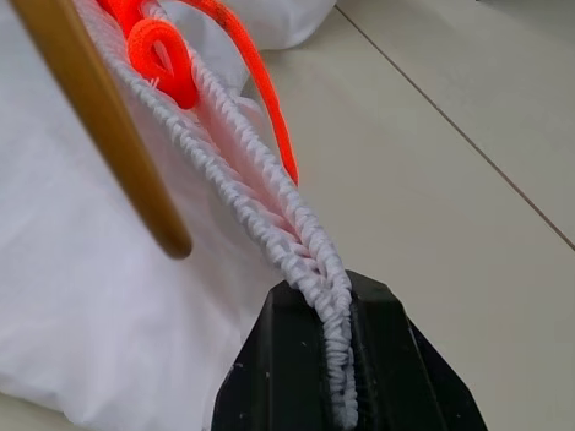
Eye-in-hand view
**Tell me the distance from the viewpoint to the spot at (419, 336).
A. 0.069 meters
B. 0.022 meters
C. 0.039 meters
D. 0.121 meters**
A

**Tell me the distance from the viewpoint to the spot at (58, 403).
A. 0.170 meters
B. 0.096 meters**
A

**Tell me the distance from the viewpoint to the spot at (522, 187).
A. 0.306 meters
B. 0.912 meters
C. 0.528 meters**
A

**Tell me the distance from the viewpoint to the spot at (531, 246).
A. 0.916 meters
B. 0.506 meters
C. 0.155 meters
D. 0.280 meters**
D

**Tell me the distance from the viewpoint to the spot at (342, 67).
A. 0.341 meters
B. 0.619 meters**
A

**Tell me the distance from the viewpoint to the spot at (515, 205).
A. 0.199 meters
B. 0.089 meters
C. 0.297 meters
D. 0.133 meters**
C

